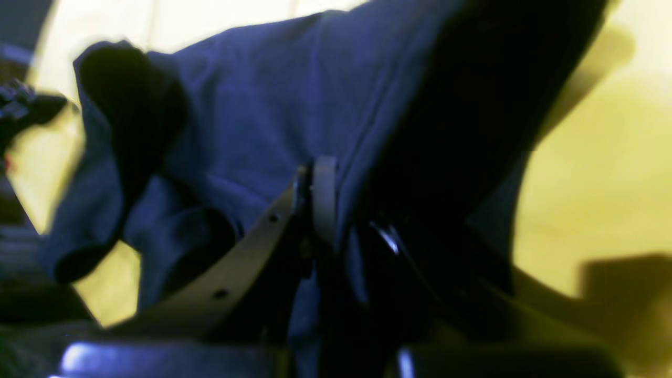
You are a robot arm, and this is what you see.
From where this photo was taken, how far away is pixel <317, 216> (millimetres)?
96 millimetres.
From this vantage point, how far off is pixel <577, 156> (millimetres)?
109 millimetres.
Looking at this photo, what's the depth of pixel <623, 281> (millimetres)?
101 millimetres.
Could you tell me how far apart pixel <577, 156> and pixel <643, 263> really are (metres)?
0.043 metres.
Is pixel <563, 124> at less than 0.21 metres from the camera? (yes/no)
Yes.
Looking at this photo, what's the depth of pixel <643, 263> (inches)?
3.9 inches.
